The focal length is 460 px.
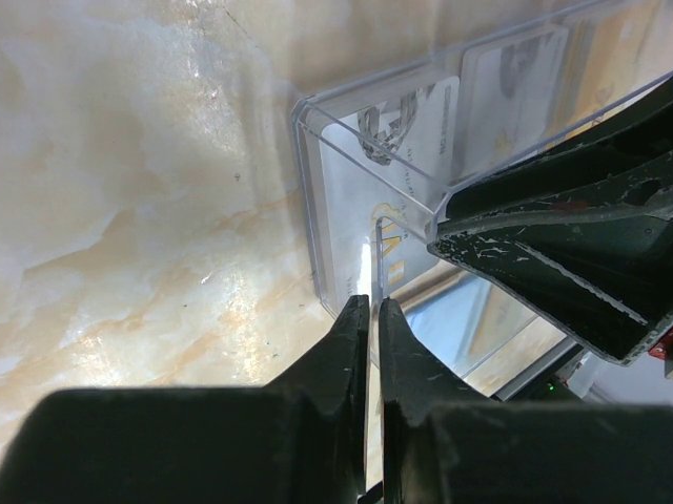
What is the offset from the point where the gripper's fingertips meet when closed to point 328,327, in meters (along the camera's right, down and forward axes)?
(-0.015, 0.015, 0.060)

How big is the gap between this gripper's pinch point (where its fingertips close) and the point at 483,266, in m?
0.05

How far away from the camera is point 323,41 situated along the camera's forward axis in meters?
0.13

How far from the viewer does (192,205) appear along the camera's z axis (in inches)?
5.30

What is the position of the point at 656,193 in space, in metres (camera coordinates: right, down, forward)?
(0.079, -0.015, 0.106)

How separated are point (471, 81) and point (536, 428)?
158mm

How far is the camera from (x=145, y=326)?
0.15m

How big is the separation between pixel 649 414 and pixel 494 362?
0.39m

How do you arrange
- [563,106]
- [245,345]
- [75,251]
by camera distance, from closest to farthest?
[75,251]
[245,345]
[563,106]

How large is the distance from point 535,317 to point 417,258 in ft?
0.77

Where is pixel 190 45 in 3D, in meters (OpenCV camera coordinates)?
(-0.035, -0.049, 0.111)

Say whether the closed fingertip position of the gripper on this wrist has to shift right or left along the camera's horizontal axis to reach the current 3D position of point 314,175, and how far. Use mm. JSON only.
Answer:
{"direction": "left", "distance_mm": 19}

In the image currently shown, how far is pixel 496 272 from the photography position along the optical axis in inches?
6.45

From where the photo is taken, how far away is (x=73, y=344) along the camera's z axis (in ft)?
0.45

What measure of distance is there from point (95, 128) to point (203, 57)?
0.03 meters

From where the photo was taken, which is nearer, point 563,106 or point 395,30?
point 395,30

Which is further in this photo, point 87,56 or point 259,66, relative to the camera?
point 259,66

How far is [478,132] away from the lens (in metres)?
0.18

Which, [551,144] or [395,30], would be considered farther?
[551,144]

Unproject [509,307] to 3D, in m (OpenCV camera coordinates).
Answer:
(0.123, 0.039, 0.314)

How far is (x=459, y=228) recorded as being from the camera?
0.520 ft

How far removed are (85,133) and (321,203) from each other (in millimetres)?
70

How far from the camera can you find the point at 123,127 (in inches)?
4.43

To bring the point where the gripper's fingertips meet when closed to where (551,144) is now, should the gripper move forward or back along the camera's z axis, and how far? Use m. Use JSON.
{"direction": "forward", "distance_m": 0.072}

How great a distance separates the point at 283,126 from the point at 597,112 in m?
0.19

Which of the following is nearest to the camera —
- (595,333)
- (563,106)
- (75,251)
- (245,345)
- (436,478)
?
(436,478)

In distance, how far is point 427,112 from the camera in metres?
0.15
